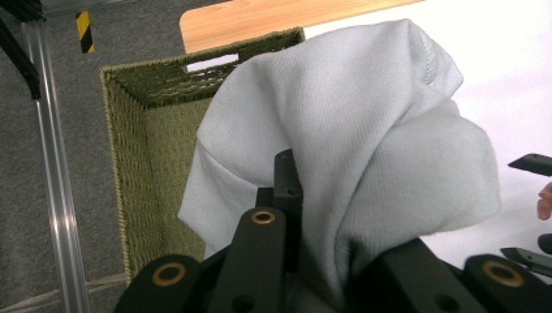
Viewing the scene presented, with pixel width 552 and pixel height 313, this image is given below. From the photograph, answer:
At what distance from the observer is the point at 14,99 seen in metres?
1.167

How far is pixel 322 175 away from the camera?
75mm

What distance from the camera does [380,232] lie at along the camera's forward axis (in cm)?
6.4

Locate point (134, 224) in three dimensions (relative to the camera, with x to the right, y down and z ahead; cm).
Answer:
(-17.1, 8.2, 33.9)

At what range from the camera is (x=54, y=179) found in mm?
1107

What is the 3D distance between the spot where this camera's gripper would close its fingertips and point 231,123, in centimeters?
4.0

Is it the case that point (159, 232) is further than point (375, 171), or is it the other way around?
point (159, 232)

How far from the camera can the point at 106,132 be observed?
1.136m

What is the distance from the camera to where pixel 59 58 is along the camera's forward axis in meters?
1.188

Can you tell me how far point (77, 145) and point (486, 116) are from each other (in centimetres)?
133.0

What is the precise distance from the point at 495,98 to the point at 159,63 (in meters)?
0.528

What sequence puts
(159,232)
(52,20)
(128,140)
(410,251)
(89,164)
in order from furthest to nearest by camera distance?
(52,20)
(89,164)
(159,232)
(128,140)
(410,251)

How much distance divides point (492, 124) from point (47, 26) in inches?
63.73

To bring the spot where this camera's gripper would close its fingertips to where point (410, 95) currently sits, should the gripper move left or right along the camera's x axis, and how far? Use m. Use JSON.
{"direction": "right", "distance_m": 0.026}

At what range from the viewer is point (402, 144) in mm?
69

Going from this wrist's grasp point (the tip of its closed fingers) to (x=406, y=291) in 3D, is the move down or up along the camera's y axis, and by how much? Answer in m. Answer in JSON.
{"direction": "down", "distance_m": 0.017}

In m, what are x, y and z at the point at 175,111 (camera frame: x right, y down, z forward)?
(-0.162, -0.073, 0.453)

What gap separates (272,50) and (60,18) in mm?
1324

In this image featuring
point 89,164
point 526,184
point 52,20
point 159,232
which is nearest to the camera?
point 159,232

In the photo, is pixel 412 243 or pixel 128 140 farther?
pixel 128 140

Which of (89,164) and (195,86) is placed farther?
(89,164)

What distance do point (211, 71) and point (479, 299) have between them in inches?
15.94

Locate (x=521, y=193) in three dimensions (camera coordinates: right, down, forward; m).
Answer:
(0.390, 0.059, 0.445)

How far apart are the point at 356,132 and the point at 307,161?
0.015 metres

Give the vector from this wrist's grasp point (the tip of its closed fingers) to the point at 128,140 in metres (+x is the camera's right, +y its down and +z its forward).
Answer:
(-0.205, -0.029, 0.258)

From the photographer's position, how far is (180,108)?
454mm

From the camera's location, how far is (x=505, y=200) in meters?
0.443
